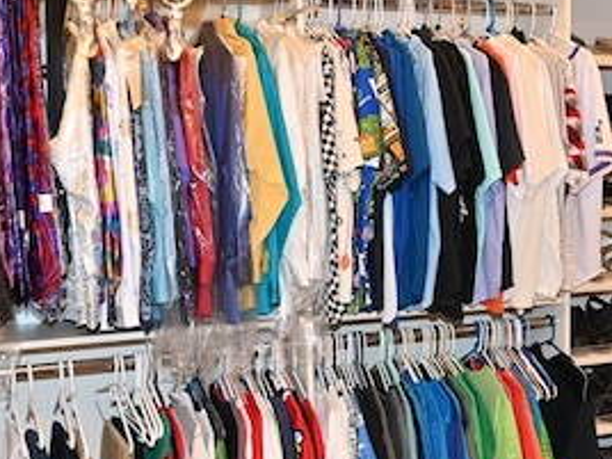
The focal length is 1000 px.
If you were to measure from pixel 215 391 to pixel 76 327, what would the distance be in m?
0.43

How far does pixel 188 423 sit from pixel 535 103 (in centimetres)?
136

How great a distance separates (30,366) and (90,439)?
13.1 inches

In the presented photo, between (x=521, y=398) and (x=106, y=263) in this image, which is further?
(x=521, y=398)

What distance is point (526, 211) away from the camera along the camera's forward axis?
293 centimetres

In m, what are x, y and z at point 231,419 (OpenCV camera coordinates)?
(-0.20, 0.52, 2.69)

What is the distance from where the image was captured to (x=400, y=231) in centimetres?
283

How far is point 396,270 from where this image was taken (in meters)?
2.83

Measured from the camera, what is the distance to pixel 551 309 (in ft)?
10.7

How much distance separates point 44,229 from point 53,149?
0.20 metres

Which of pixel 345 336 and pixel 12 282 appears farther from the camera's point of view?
pixel 345 336

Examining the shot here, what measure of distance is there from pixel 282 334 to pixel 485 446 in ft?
2.28

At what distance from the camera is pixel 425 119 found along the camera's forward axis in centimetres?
282

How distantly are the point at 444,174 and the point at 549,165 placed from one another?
350mm

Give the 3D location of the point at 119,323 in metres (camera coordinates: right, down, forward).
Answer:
(-0.47, 0.24, 2.56)

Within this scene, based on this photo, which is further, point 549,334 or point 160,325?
point 549,334

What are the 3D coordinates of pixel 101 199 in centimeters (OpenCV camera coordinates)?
(-51, -7, 252)

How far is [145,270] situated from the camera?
2559 millimetres

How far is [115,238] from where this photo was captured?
253 cm

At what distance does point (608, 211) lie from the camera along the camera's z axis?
3.21 m

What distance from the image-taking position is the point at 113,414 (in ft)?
9.57
